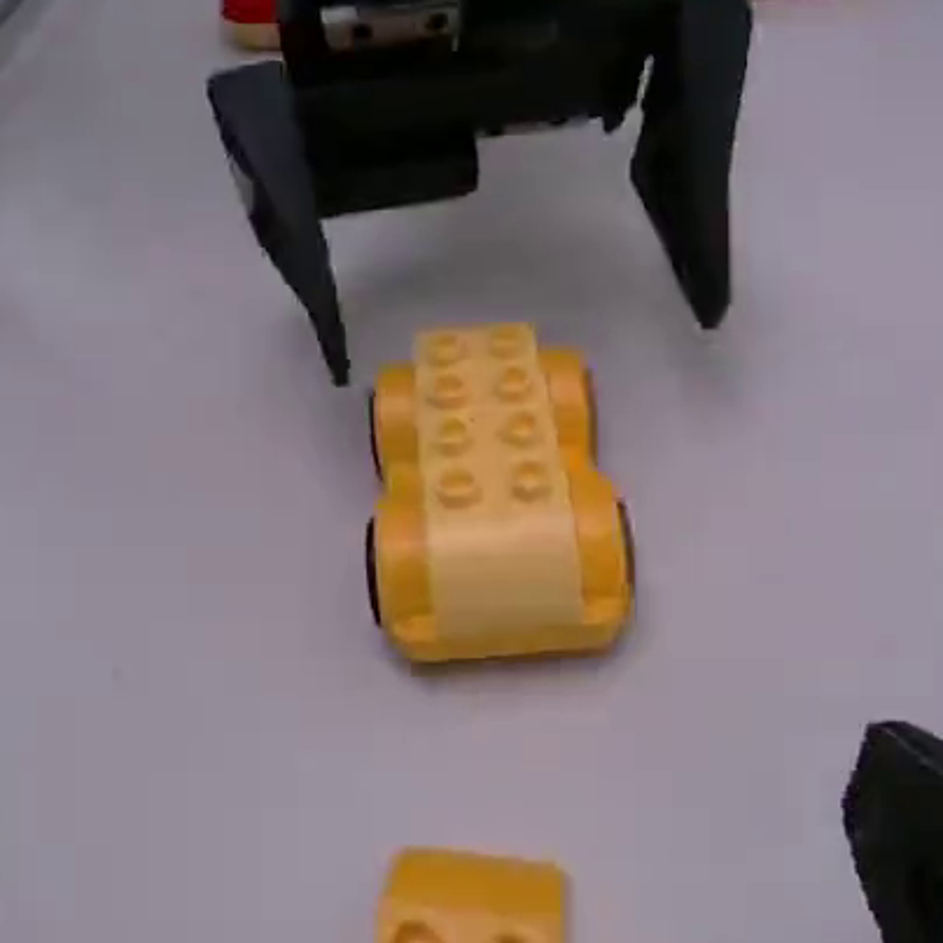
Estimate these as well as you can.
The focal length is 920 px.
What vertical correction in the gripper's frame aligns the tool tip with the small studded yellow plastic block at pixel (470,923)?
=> down by 7.0 centimetres
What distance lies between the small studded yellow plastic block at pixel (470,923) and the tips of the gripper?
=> 7.9 centimetres
